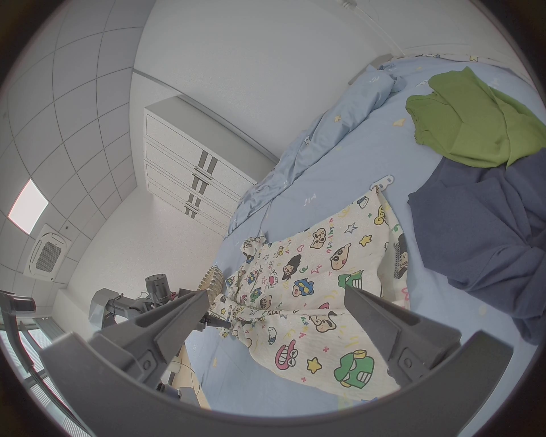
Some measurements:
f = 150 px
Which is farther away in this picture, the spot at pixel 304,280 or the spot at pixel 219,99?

spot at pixel 219,99

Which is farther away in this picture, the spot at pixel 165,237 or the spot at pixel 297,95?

spot at pixel 165,237

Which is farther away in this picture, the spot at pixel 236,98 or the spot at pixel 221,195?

spot at pixel 221,195

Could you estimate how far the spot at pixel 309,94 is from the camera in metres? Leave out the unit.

1.13

